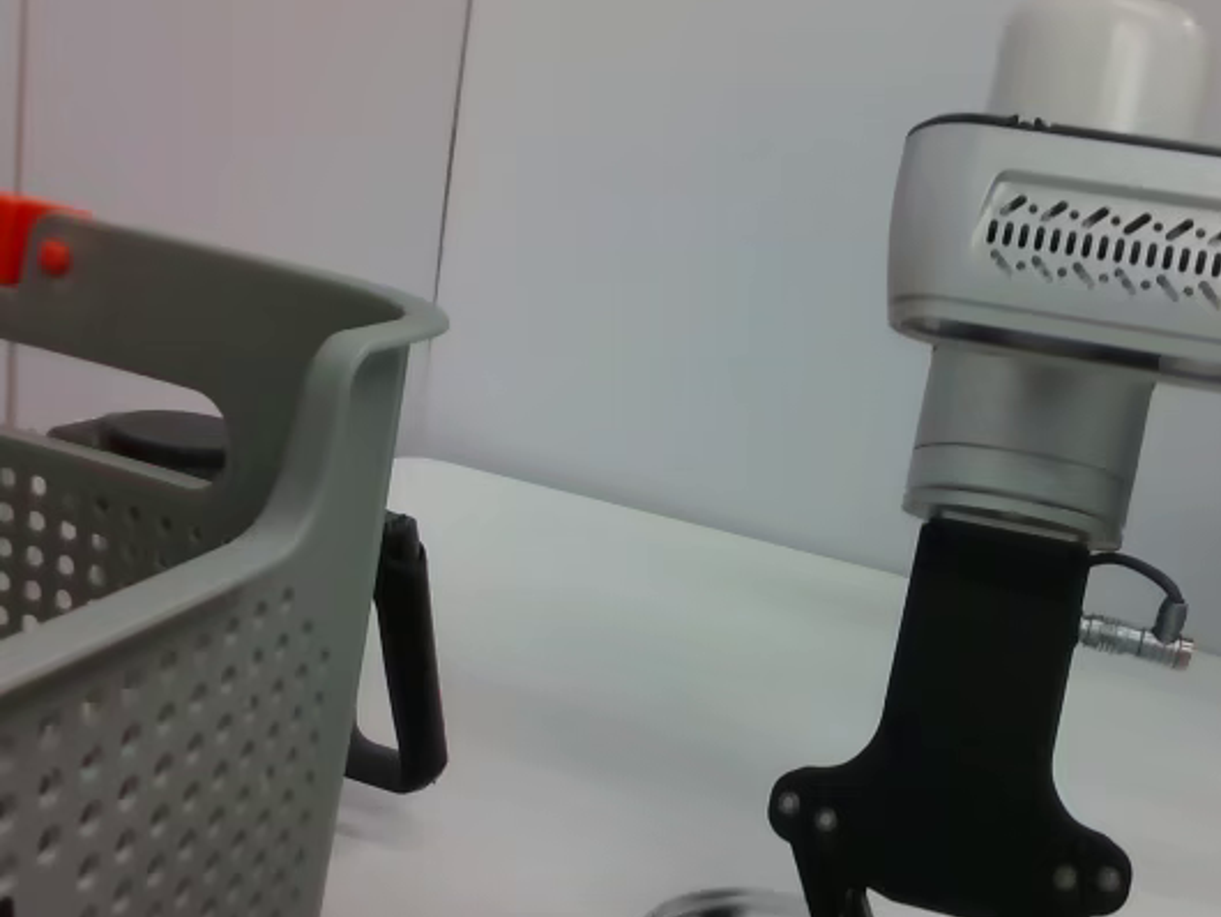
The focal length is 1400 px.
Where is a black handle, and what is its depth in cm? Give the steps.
Pixel: (406, 770)
Edges: (392, 792), (427, 562)
Apparent size = sqrt((427 - 392)^2 + (792 - 562)^2) = 233 px
Real size ≈ 7.8 cm
Distance = focal length * real size / apparent size = 1400 * 7.8 / 233 = 46.9 cm
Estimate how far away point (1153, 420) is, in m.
0.821
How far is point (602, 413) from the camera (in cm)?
90.5
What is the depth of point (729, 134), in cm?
83.8
